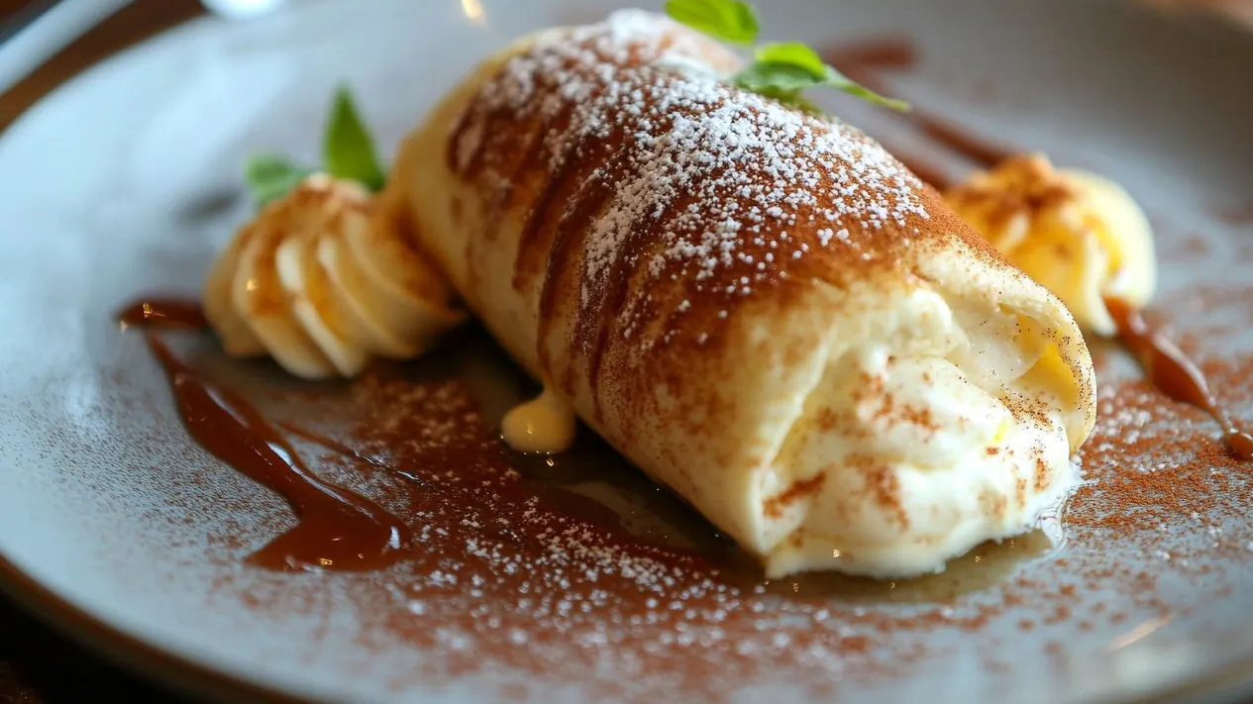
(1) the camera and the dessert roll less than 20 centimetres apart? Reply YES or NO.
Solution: NO
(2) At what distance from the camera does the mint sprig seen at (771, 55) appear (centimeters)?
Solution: The camera is 28.1 centimetres from the mint sprig seen at (771, 55).
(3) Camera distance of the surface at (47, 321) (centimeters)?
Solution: Looks like 28.8 centimetres.
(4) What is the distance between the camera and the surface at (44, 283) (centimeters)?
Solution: The camera is 29.5 centimetres from the surface at (44, 283).
